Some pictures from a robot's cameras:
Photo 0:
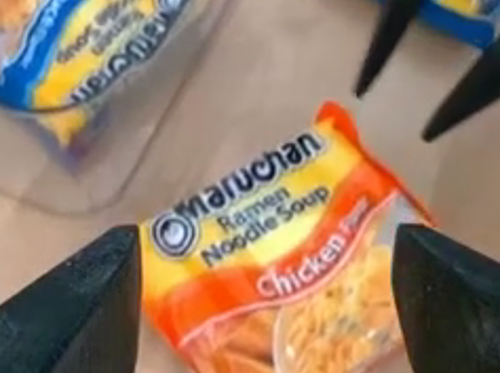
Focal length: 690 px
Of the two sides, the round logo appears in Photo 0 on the left.
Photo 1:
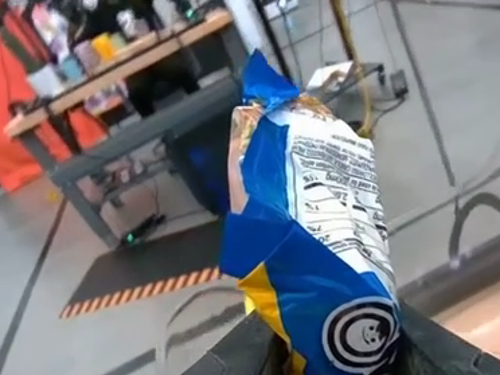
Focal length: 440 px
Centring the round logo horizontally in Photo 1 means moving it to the left.
